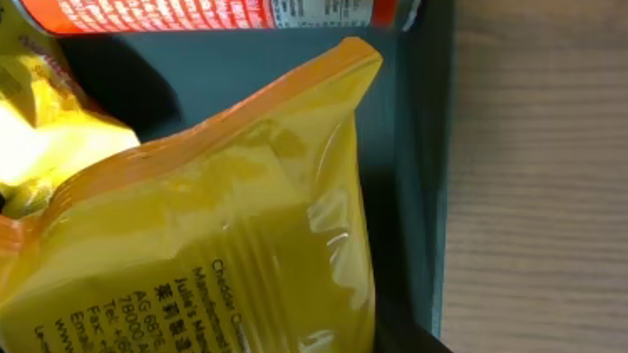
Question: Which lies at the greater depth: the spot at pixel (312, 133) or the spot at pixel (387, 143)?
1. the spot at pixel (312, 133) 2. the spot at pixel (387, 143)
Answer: 2. the spot at pixel (387, 143)

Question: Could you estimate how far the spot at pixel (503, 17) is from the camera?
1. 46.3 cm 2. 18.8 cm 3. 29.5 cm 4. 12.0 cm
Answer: 2. 18.8 cm

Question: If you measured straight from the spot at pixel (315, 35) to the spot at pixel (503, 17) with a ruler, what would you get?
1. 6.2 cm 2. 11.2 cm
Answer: 1. 6.2 cm

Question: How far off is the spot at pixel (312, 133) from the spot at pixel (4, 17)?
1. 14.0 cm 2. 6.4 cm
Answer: 1. 14.0 cm

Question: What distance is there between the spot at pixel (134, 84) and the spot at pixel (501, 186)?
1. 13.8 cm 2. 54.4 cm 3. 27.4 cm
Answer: 1. 13.8 cm

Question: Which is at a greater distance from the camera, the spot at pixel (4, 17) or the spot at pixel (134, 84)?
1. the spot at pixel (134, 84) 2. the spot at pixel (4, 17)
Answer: 1. the spot at pixel (134, 84)

